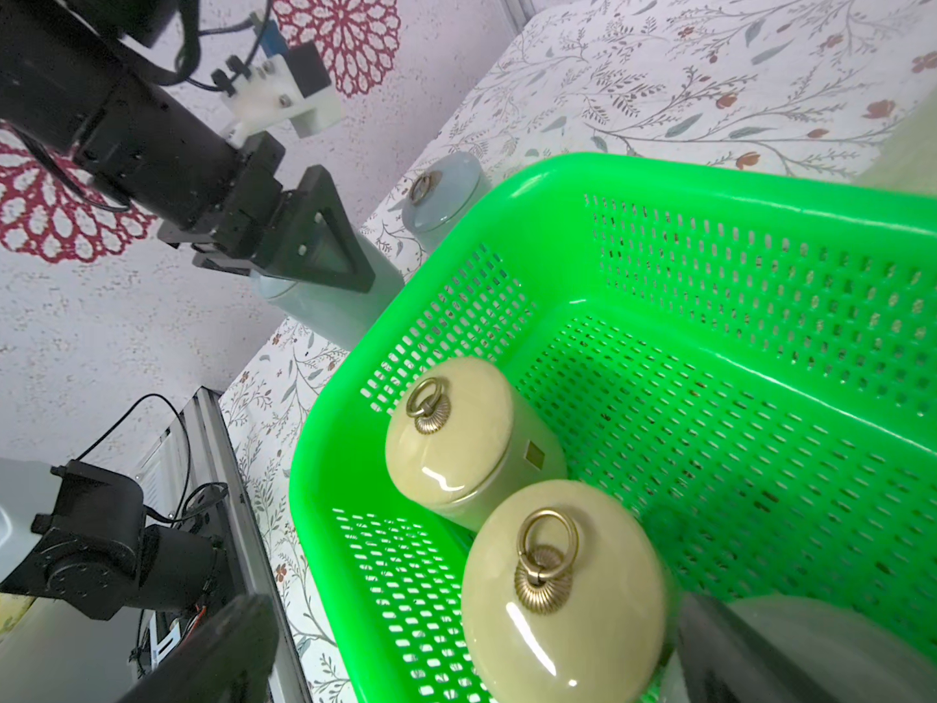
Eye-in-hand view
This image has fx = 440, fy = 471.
[request] Please report the distance between the fingertips and the beige canister at (559, 620). Tell me briefly.
[reply] Distance from the fingertips to the beige canister at (559, 620): 69mm.
